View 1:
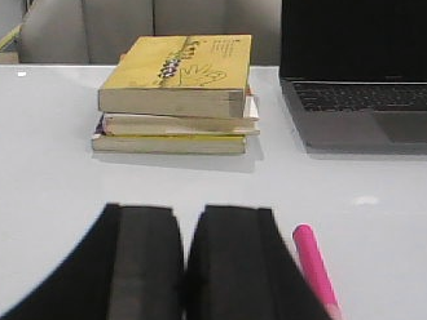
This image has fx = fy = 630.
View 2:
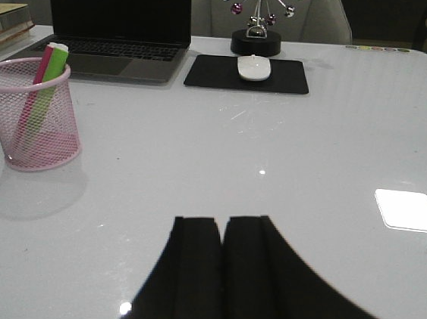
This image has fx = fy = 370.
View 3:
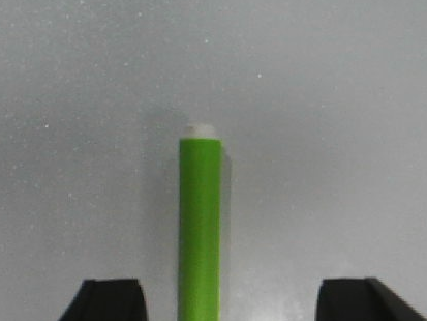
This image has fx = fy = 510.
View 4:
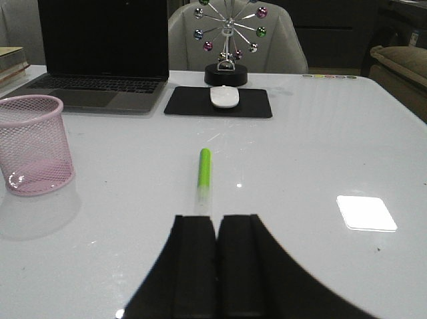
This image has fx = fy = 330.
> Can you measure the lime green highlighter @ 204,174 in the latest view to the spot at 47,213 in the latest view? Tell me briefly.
Close to 7.5 inches.
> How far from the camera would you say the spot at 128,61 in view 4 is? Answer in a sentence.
The spot at 128,61 in view 4 sits about 31.2 inches away.
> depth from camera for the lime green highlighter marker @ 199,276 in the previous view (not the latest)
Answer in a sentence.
The lime green highlighter marker @ 199,276 in the previous view (not the latest) sits about 7.3 inches away.
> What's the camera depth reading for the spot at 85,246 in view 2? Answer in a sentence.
It's roughly 12.8 inches from the lens.
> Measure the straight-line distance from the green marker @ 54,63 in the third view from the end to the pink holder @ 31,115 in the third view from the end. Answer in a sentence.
My estimate is 2.5 inches.
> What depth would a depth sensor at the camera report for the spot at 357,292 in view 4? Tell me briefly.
11.5 inches from the camera.
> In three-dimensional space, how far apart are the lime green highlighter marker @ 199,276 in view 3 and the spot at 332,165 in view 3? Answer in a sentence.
That's roughly 2.7 inches.
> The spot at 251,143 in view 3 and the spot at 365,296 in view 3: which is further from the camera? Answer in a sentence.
The farther one is the spot at 251,143 in view 3.
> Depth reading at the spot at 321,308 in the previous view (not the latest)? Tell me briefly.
About 4.2 inches.
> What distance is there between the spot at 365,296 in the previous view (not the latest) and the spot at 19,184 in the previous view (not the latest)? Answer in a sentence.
The distance is about 5.8 inches.
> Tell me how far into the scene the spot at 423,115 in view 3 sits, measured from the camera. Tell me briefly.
Roughly 8.0 inches from the viewpoint.
